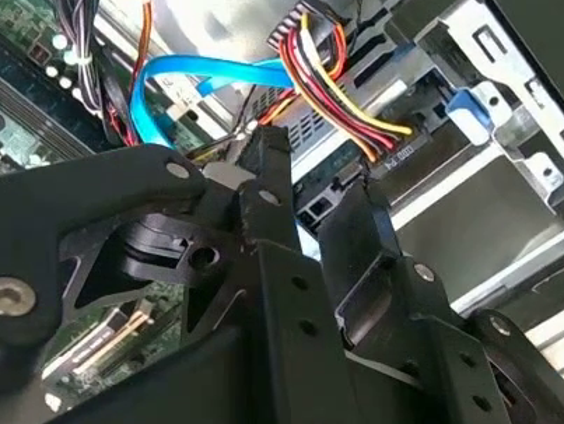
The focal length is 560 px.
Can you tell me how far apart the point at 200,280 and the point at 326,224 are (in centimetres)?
5.4

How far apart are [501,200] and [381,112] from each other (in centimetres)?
9.8

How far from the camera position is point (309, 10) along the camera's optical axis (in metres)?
0.188

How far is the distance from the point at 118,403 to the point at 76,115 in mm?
282

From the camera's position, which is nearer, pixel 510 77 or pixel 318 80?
pixel 510 77

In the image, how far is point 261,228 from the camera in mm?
106

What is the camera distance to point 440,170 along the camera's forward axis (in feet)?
0.661

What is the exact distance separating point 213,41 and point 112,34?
0.058m

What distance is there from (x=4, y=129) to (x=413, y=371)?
12.44 inches

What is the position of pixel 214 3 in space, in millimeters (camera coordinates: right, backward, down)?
(-38, -316, -119)

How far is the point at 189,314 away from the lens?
0.106 m

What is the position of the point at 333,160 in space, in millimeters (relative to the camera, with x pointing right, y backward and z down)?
(20, -213, -20)

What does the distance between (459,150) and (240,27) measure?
0.574 feet

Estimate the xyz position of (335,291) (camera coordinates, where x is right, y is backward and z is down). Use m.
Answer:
(0.012, -0.131, 0.019)

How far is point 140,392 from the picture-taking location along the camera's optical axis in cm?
6.6

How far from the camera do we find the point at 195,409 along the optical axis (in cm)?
6.7

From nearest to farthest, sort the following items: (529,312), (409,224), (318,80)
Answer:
(318,80)
(529,312)
(409,224)

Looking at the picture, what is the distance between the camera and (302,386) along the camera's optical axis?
0.069 metres

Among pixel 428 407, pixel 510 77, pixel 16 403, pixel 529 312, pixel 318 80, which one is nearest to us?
pixel 16 403

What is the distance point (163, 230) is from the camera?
102 millimetres

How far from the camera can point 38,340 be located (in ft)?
0.207

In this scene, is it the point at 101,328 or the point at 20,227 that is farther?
the point at 101,328

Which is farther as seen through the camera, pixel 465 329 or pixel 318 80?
pixel 318 80
